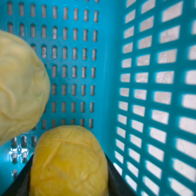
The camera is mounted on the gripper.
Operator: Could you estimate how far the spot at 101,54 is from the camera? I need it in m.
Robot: Approx. 0.11 meters
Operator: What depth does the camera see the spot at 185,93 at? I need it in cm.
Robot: Approx. 8 centimeters
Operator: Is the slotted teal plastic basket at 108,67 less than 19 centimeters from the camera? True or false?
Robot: True
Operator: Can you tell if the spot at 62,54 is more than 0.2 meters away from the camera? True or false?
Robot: False
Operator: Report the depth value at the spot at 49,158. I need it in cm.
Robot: Approx. 6 centimeters
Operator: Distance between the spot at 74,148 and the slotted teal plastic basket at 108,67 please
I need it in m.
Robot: Approx. 0.08 meters
